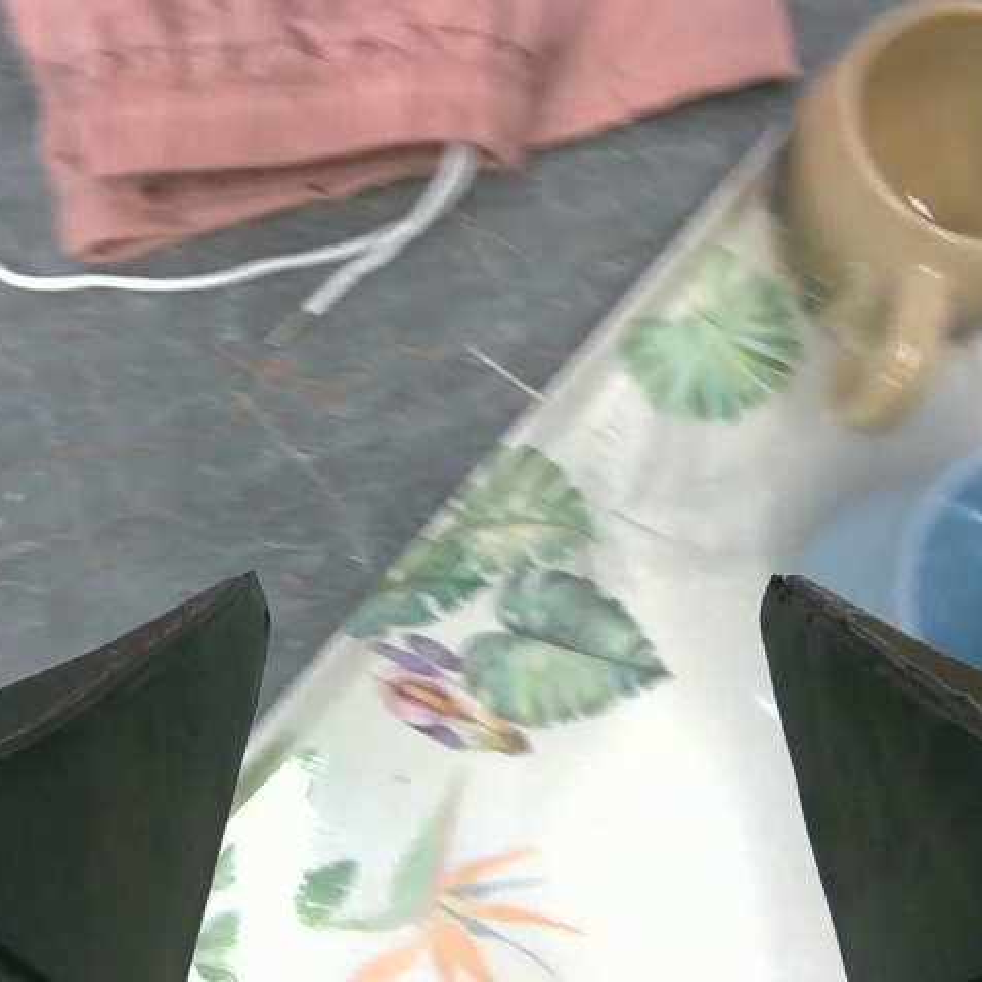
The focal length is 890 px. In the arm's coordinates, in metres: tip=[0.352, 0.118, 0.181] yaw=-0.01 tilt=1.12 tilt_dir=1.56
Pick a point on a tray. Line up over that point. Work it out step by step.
Tray: pixel (641, 819)
Going straight down, the gripper lands at: (510, 651)
Offset right in the picture ≈ 0.045 m
Offset up in the picture ≈ -0.056 m
Picture right, in the arm's axes = (cos(yaw), sin(yaw)) = (cos(-0.01), sin(-0.01)) = (1.000, -0.010)
Picture up, in the arm's axes = (-sin(yaw), cos(yaw)) = (0.010, 1.000)
Move = offset right · picture right + offset up · picture up = 0.045 · (1.000, -0.010) + (-0.056) · (0.010, 1.000) = (0.044, -0.056) m
Target = tip + move = (0.352, 0.118) + (0.044, -0.056) = (0.396, 0.062) m
Length of the move = √(0.044² + (-0.056)²) = 0.071 m
Lined up before moving (within 0.02 m)? 0.071 ≥ 0.02, so no
